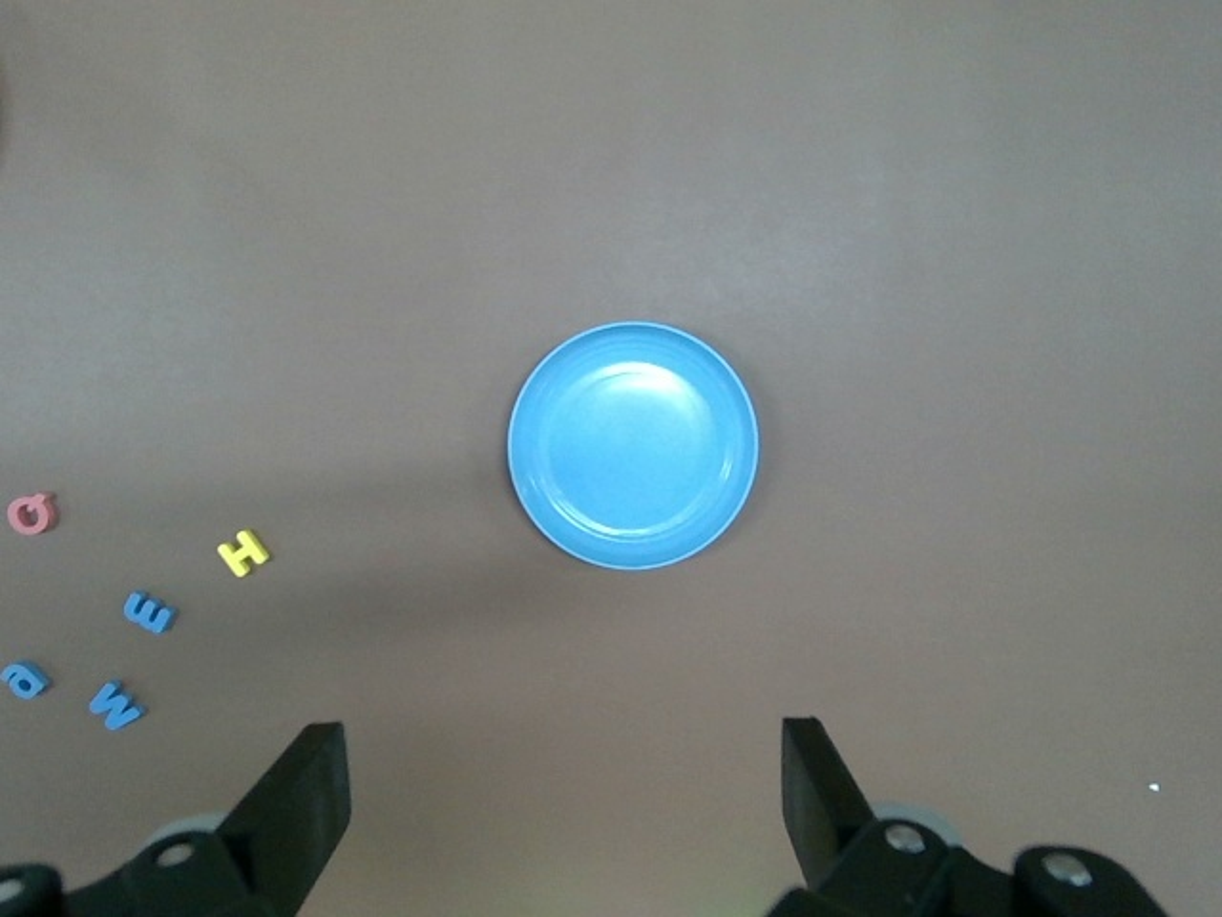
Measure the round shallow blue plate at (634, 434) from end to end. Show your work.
True span ≈ 19.7 cm
Edges: (508, 446), (757, 446)
Apparent span = 757 − 508 = 249 px
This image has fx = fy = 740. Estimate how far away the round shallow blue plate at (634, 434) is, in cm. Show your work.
Distance = focal length × true span / apparent span = 740 × 19.7 / 249 = 58.5 cm
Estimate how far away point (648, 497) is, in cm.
60.9
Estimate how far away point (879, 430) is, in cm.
60.6
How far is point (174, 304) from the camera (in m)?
0.59
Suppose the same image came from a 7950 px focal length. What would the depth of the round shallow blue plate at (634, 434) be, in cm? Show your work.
Distance = focal length × true span / apparent span = 7950 × 19.7 / 249 = 629.0 cm
